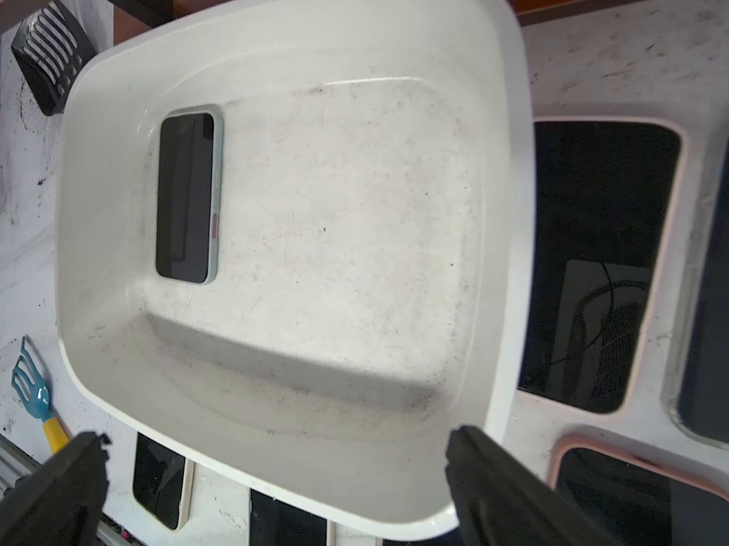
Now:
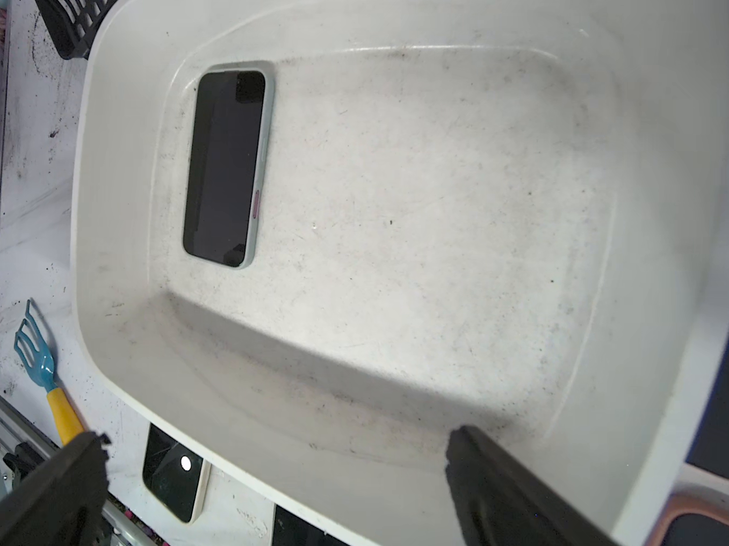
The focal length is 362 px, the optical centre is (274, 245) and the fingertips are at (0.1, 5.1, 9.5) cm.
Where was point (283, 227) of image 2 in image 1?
[239, 244]
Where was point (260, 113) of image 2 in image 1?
[211, 148]
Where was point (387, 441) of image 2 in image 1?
[335, 421]
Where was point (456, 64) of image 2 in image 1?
[361, 94]
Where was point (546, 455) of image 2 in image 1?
[456, 413]
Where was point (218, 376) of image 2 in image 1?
[192, 383]
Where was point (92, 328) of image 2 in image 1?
[76, 349]
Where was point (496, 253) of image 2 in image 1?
[407, 246]
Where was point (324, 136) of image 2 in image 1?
[266, 162]
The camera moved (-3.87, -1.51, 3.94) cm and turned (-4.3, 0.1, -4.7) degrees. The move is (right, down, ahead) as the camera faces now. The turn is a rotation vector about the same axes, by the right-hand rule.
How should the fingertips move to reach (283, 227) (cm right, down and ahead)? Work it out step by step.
Match in image 1: (239, 244)
Lens distortion: small
Corrected for the turn = (239, 244) rotated by (4.3, -0.1, 4.7) degrees = (240, 214)
Parallax in x = 240 - 283 = -43 px
Pixels from centre = 240 - 274 = -34 px
Depth = (focal length · move right - pixels from centre · move ahead) / parallax = (362 · (-3.87) - (-34) · 3.94) / (-43) = (-1400.94 - (-133.96)) / (-43) = -1266.98 / (-43) = 29.5 cm
Right of the camera ≈ 0.7 cm
Down from the camera ≈ -1.3 cm
From the fingertips = (right, down, depth) - fingertips = (0.7, -1.3, 29.5) - (0.1, 5.1, 9.5) = (0.6, -6.4, 20.0) cm
Between the fingers? no
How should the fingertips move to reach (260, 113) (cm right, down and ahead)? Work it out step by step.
Match in image 1: (211, 148)
Lens distortion: small
Corrected for the turn = (211, 148) rotated by (4.3, -0.1, 4.7) degrees = (218, 113)
Parallax in x = 218 - 260 = -42 px
Pixels from centre = 218 - 274 = -56 px
Depth = (focal length · move right - pixels from centre · move ahead) / parallax = (362 · (-3.87) - (-56) · 3.94) / (-42) = (-1400.94 - (-220.64)) / (-42) = -1180.3 / (-42) = 28.1 cm
Right of the camera ≈ -1.1 cm
Down from the camera ≈ -9.5 cm
From the fingertips = (right, down, depth) - fingertips = (-1.1, -9.5, 28.1) - (0.1, 5.1, 9.5) = (-1.2, -14.6, 18.6) cm
Between the fingers? no
